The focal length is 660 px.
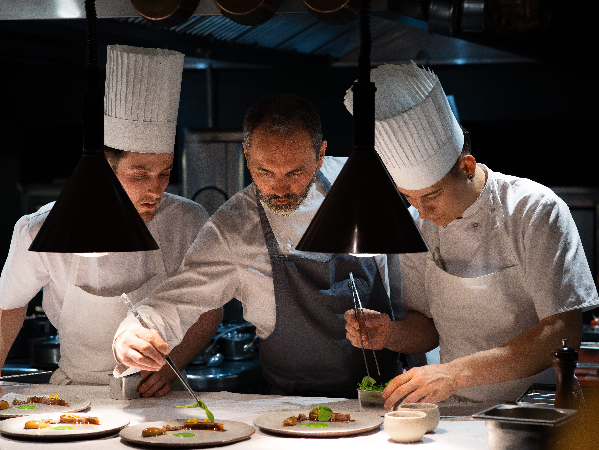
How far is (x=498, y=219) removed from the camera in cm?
202

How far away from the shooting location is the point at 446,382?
70.0 inches

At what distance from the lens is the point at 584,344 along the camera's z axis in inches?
123

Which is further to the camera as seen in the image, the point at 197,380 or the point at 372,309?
the point at 197,380

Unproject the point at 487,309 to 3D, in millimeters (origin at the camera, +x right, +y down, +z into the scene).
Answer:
(573, 256, 2020)

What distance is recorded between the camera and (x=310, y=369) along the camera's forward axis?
2.22 meters

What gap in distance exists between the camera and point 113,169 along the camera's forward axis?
2.24 metres

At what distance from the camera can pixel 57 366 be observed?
3226 millimetres

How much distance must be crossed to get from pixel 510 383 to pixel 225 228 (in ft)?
3.50

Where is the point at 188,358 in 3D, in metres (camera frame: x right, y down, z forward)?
(-0.40, 0.48, 2.36)

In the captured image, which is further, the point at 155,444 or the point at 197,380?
the point at 197,380

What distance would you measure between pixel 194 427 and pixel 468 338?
904 millimetres

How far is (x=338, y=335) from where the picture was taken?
2234 mm

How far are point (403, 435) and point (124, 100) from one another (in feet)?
4.62

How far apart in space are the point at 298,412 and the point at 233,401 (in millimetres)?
323

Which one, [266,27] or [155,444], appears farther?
[266,27]

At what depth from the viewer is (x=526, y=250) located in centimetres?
195

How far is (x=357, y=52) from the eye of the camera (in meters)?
4.84

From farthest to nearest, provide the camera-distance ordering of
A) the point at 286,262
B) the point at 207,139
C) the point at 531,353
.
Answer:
the point at 207,139 → the point at 286,262 → the point at 531,353

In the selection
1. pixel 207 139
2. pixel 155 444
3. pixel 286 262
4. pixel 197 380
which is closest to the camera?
pixel 155 444

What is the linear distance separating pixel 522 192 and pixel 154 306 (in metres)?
1.21

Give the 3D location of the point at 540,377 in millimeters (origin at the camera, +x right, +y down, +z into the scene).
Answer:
(726, 459, 1993)

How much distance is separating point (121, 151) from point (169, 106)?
0.23 m
